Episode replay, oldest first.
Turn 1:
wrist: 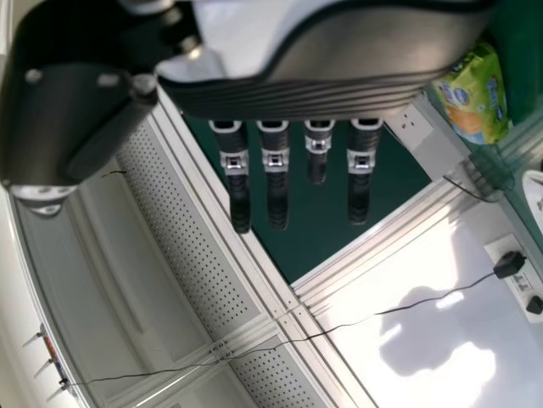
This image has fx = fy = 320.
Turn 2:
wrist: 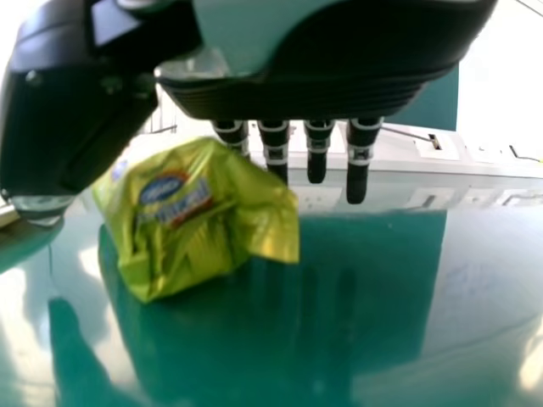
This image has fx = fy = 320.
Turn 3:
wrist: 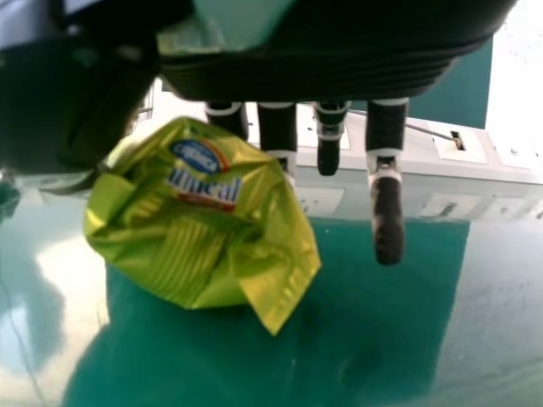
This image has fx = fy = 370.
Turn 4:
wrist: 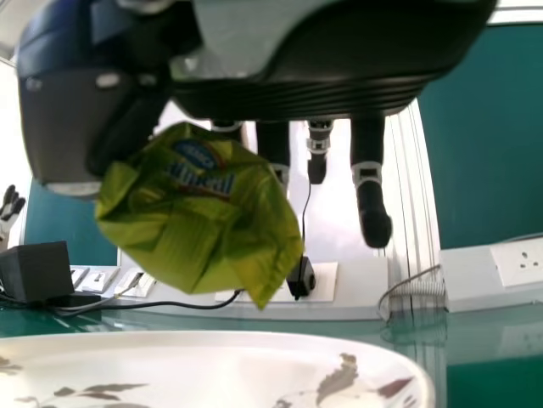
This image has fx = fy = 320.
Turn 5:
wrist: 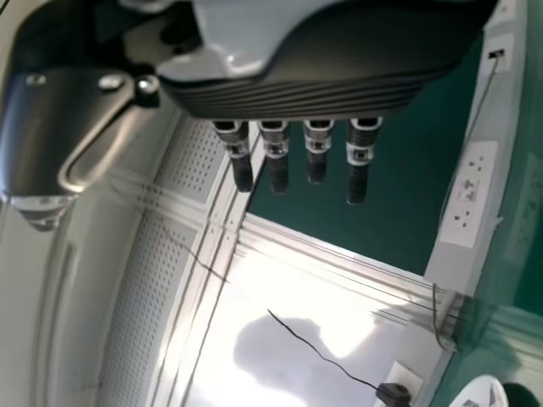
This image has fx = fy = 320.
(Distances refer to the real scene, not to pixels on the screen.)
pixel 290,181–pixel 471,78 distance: 51.0 centimetres
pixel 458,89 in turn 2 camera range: 70.4 centimetres
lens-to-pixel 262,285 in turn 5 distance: 76.9 centimetres
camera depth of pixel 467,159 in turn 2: 63.9 centimetres
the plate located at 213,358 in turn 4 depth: 25.4 centimetres
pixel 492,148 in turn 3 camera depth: 63.4 centimetres
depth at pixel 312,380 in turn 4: 18.3 centimetres
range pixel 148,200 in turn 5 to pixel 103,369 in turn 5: 62.2 centimetres
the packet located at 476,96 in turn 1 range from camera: 20.2 centimetres
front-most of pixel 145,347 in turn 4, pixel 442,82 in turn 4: pixel 145,347 in turn 4
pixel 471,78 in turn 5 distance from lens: 65.1 centimetres
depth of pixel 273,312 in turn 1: 88.1 centimetres
